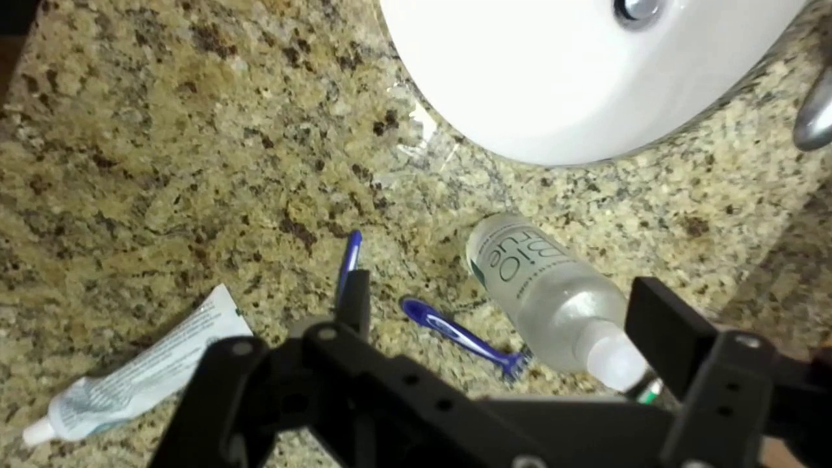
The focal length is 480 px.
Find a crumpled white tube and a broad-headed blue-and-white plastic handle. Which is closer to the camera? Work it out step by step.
Crumpled white tube: pixel (149, 370), depth ≈ 33.3 cm
Broad-headed blue-and-white plastic handle: pixel (454, 333), depth ≈ 38.2 cm
Compare the depths: 33.3 < 38.2
Closer to the camera: crumpled white tube
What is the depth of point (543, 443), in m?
0.084
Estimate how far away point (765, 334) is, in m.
0.395
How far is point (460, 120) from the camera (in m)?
0.342
